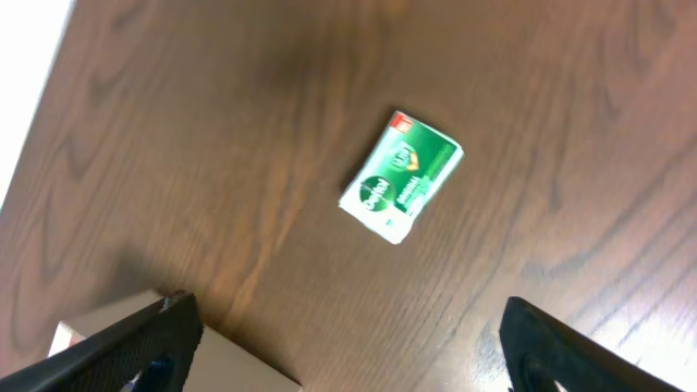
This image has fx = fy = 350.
Question: From the camera, how far is pixel 129,119?
(A) 12.2 cm (B) 36.9 cm (C) 21.2 cm
Answer: B

Question: Tell me the distance between the camera and pixel 361,176.
(A) 191.1 cm (B) 99.5 cm (C) 27.0 cm (D) 51.8 cm
Answer: C

Question: How much extra depth does pixel 144,235 have over pixel 596,158?
(A) 5.3 cm (B) 7.9 cm (C) 11.9 cm
Answer: C

Question: how much deeper in the frame is pixel 33,217 than pixel 642,90
(A) 72.3 cm (B) 35.6 cm (C) 17.5 cm (D) 146.9 cm
Answer: C

Question: Is pixel 402,168 more than 52 cm from where the picture was taken?
(A) Yes (B) No
Answer: B

Question: Now find how far pixel 129,119 is from pixel 402,168.
(A) 29.7 cm (B) 16.5 cm
Answer: A

